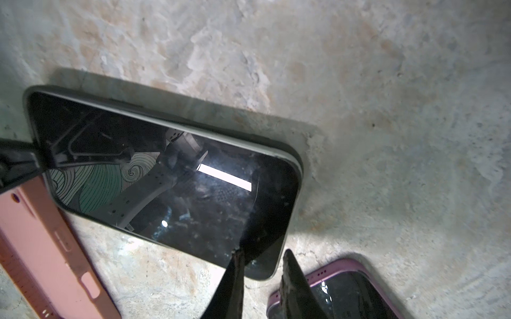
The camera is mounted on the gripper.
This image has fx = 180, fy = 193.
Measure how far the purple case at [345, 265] is from the gripper's fingertips. In cm, please.
4.9 cm
Along the hand's own axes, what displacement gets it to the phone at [348, 294] (cm)?
right: 5.1 cm, then down: 2.6 cm, then back: 0.3 cm
